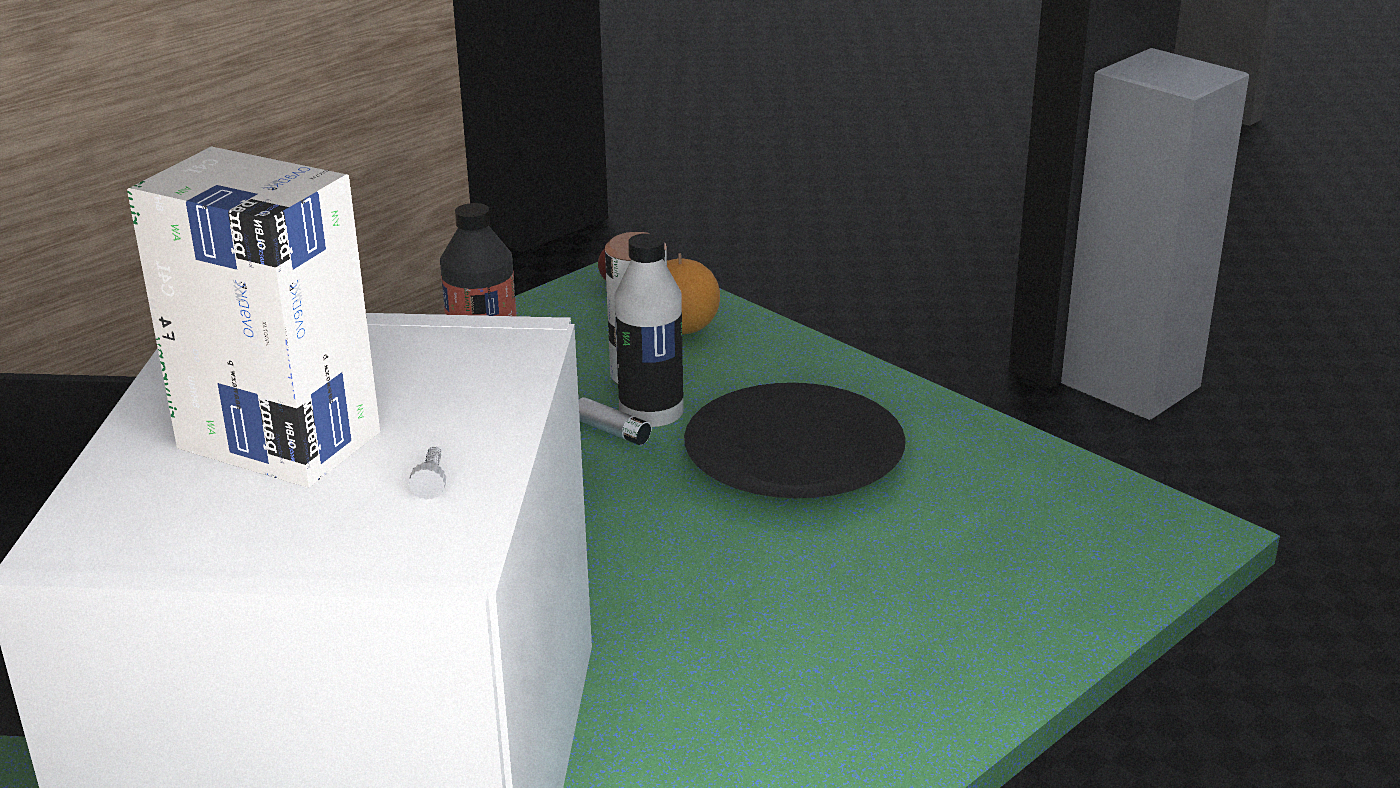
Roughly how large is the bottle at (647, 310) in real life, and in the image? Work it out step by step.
True size ≈ 16.6 cm
Edge pixels: (646, 233), (650, 423)
Apparent size = √((650 - 646)² + (423 - 233)²) = 190 px
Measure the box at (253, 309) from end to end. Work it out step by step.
True size ≈ 17.5 cm
Edge pixels: (234, 151), (274, 477)
Apparent size = √((274 - 234)² + (477 - 151)²) = 328 px
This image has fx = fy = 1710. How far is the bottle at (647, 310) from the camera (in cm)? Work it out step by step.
Distance from the camera = focal length · true size / apparent size = 1710 · 16.6 / 190 = 149.4 cm
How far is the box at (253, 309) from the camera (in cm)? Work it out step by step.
Distance from the camera = focal length · true size / apparent size = 1710 · 17.5 / 328 = 91.2 cm
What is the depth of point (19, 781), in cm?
109.5
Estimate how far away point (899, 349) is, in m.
3.16
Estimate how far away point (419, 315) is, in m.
1.09
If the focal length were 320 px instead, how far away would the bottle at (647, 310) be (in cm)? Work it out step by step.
Distance from the camera = focal length · true size / apparent size = 320 · 16.6 / 190 = 28.0 cm
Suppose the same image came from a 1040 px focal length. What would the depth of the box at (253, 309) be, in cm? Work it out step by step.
Distance from the camera = focal length · true size / apparent size = 1040 · 17.5 / 328 = 55.5 cm
